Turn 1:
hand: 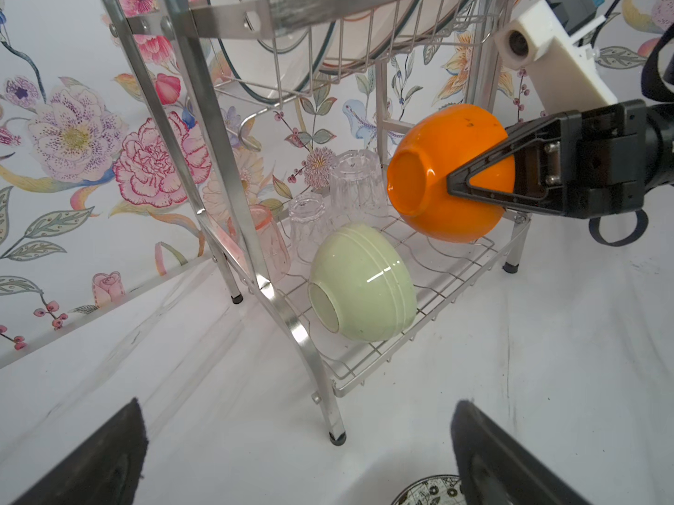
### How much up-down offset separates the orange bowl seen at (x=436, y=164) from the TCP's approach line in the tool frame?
Up: 0.027 m

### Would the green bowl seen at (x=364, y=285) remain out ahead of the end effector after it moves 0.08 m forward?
Yes

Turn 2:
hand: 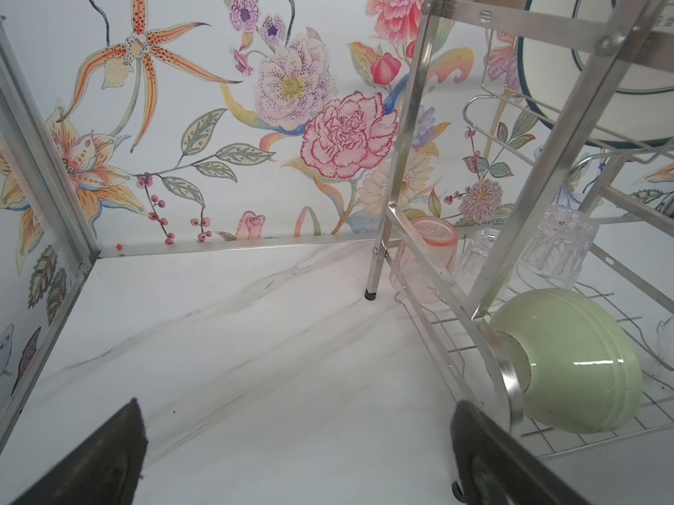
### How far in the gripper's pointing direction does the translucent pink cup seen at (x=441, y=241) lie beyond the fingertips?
Roughly 0.259 m

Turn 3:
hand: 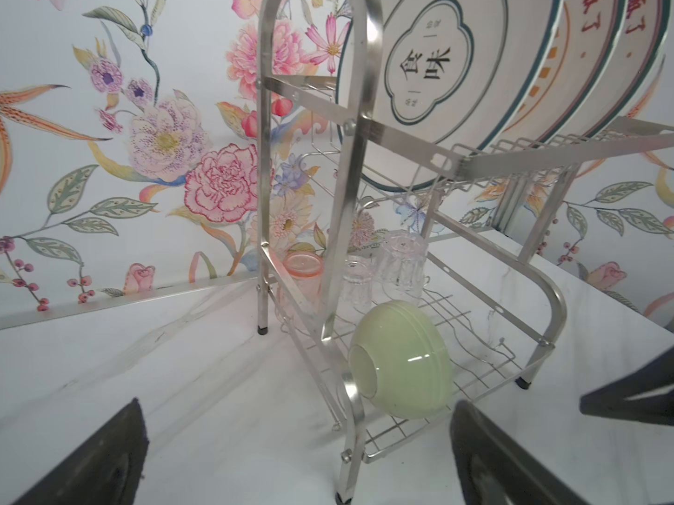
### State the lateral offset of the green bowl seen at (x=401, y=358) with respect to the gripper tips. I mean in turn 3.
Right: 0.100 m

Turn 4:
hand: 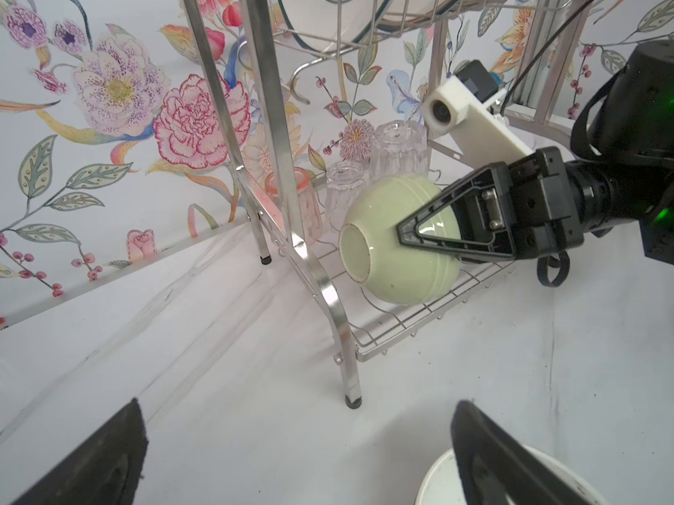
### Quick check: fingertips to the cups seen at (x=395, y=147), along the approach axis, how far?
Roughly 0.339 m

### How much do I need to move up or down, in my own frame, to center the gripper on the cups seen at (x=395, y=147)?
Up: 0.011 m

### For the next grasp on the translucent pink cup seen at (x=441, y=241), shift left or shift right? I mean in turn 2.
Right

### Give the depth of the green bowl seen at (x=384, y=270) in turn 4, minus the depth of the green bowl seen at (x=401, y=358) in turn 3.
-0.041 m

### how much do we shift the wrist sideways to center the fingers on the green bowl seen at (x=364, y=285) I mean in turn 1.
Right: 0.059 m

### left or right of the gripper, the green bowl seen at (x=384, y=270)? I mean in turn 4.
Right

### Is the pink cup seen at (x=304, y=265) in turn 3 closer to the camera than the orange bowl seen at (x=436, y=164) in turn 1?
No

